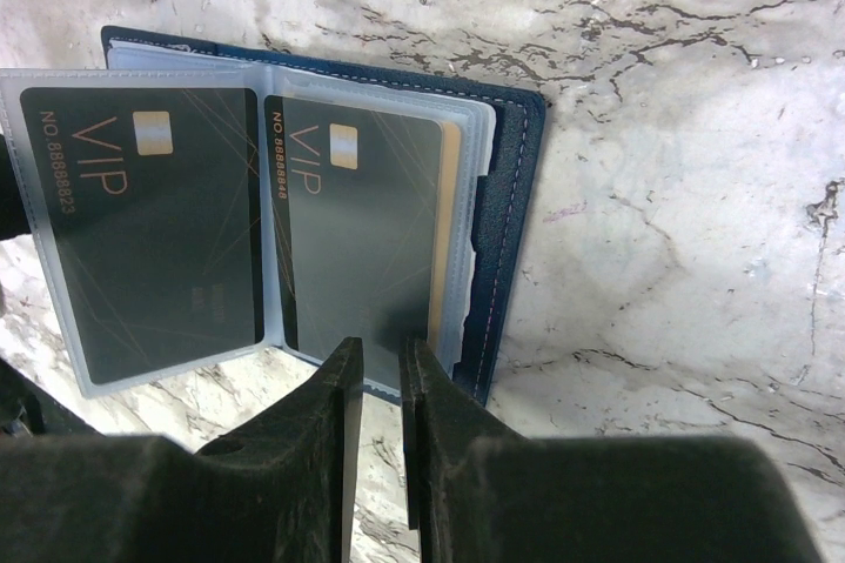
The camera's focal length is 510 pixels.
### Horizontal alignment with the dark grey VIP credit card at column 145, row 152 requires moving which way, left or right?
Left

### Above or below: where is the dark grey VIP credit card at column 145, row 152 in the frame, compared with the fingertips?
Above

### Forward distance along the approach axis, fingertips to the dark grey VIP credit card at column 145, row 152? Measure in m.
0.028 m

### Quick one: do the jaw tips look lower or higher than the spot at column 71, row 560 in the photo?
Higher

